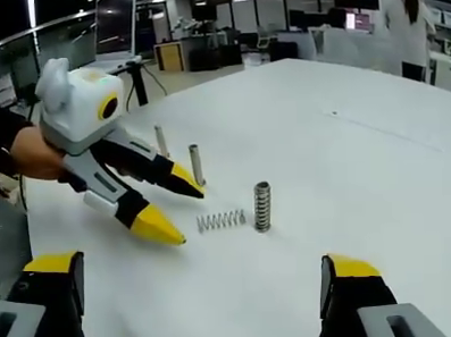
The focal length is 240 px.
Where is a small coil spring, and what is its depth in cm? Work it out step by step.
Pixel: (235, 217)
Edges: (198, 224), (244, 215)
Size in the image = sqrt((244 - 198)^2 + (224 - 215)^2) = 47 px
Physical size ≈ 5.2 cm
Depth = focal length * physical size / size in the image = 240 * 5.2 / 47 = 26.6 cm
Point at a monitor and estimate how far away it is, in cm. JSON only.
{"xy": [116, 6], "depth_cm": 58.5}
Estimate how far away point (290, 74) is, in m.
0.80
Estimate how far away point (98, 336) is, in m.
0.15
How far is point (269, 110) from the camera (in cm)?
51.7
